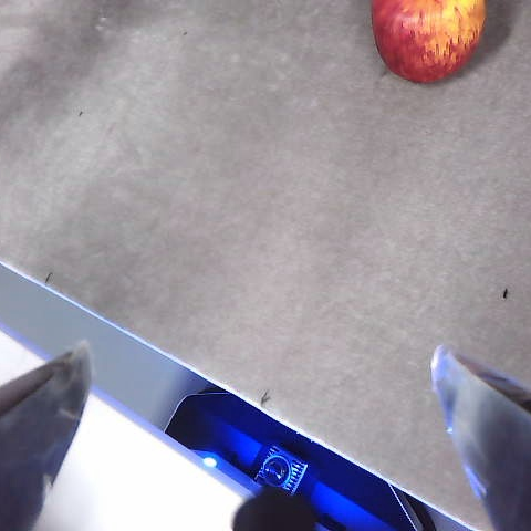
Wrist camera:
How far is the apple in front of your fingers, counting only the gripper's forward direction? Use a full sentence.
Measured along the approach axis, the fingertips are short of the apple by 22.2 cm.

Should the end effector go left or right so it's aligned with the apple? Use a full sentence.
Relative to the end effector, the apple falls on the right.

